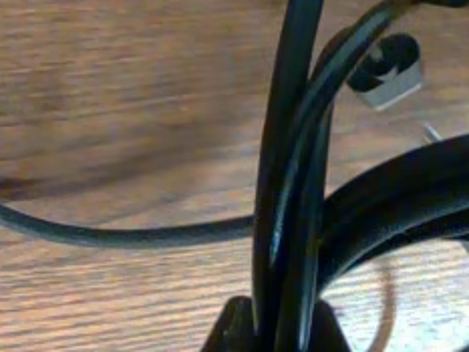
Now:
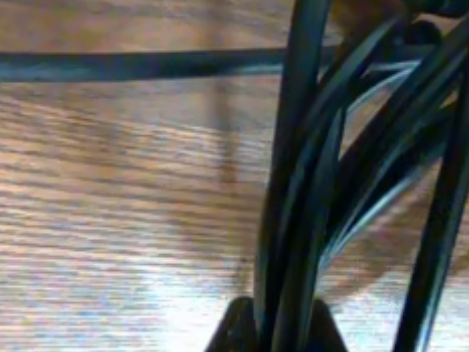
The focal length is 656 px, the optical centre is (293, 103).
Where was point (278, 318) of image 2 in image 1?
on the gripper
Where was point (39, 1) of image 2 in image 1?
[52, 192]
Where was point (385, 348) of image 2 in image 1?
out of view
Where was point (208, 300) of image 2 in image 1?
out of view
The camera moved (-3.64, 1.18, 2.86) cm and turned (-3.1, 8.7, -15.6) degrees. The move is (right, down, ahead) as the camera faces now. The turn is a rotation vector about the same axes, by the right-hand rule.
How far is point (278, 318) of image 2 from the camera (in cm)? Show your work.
Match in image 1: it moves with the camera, so can't triangulate
Depth by eye ≈ 8.2 cm
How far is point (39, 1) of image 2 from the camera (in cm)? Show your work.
Match in image 1: (52, 192)
Lens distortion: small
Without the rotation = (52, 192) rotated by (3.1, -8.7, 15.6) degrees = (-78, 75)
Shift in x = -78 - 39 = -117 px
Pixels from centre = -78 - 293 = -371 px
Depth = (focal length * move right - pixels from centre * move ahead) / shift = (656 * (-3.64) - (-371) * 2.86) / (-117) = (-2387.84 - (-1061.06)) / (-117) = -1326.78 / (-117) = 11.3 cm
